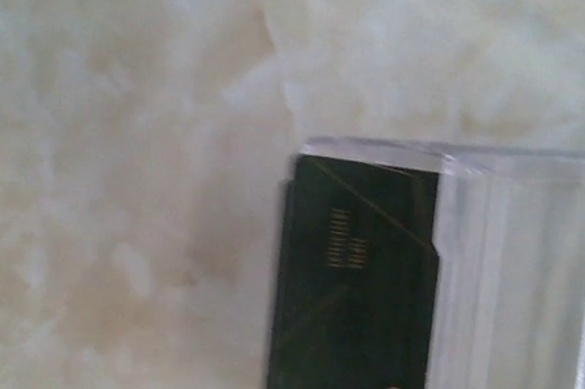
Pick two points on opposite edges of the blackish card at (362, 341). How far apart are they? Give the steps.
Actual size ≈ 4.1 cm
Opposite edges: (269, 332), (429, 349)
Apparent size = sqrt((429 - 269)^2 + (349 - 332)^2) = 161 px
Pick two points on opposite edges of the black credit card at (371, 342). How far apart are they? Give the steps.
Actual size ≈ 4.1 cm
Opposite edges: (269, 332), (429, 349)
Apparent size = sqrt((429 - 269)^2 + (349 - 332)^2) = 161 px
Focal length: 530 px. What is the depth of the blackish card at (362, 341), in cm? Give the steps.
Distance = focal length * actual size / apparent size = 530 * 4.1 / 161 = 13.5 cm
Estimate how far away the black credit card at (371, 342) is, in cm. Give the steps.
Distance = focal length * actual size / apparent size = 530 * 4.1 / 161 = 13.5 cm
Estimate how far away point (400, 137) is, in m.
0.181
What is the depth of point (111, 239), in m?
0.230
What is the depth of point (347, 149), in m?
0.189
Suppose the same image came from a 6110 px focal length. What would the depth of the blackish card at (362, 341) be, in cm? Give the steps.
Distance = focal length * actual size / apparent size = 6110 * 4.1 / 161 = 155.6 cm
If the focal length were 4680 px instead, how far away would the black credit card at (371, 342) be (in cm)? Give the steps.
Distance = focal length * actual size / apparent size = 4680 * 4.1 / 161 = 119.2 cm
